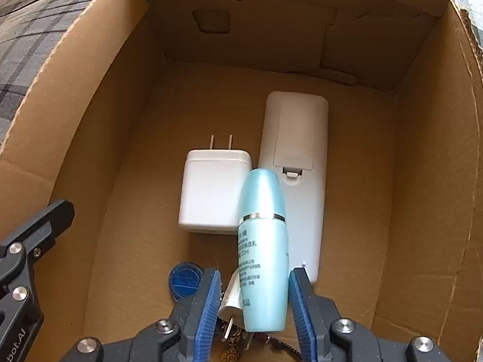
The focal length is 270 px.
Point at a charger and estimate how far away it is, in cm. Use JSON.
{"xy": [213, 192], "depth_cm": 15.8}
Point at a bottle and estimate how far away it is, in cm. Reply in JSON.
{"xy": [263, 252], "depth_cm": 12.1}
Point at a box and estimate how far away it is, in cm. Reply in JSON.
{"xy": [434, 188], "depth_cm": 12.0}
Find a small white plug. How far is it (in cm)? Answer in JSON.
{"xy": [230, 296], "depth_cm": 13.5}
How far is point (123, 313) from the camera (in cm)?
17.2
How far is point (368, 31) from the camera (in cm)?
14.1
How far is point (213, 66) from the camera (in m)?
0.208
